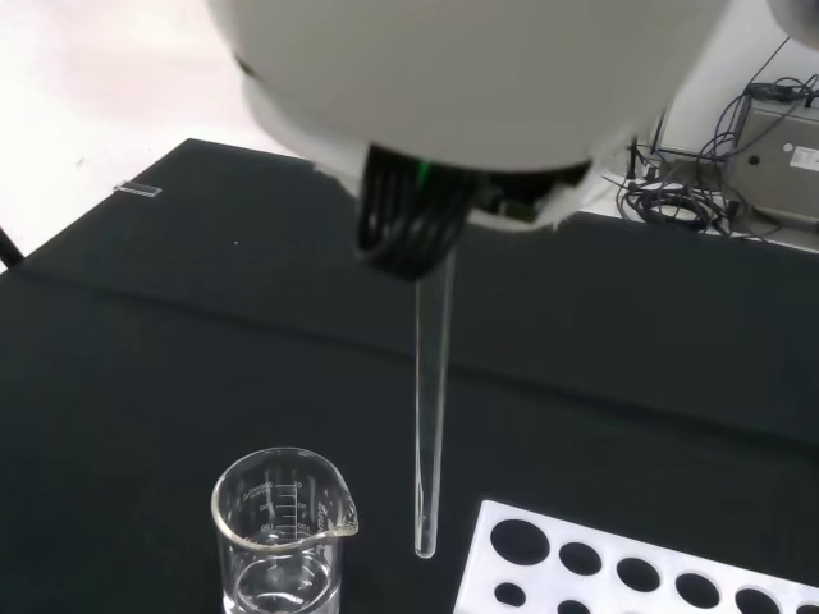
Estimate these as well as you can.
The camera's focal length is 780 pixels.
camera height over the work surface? The camera is at 400 mm.
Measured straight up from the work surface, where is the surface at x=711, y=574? It's 71 mm up.
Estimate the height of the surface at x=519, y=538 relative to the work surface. It's 81 mm up.
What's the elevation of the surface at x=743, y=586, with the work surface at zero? Its height is 69 mm.
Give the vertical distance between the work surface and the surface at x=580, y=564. It's 79 mm up.
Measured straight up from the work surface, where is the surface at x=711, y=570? It's 71 mm up.
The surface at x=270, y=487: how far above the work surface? Its height is 72 mm.
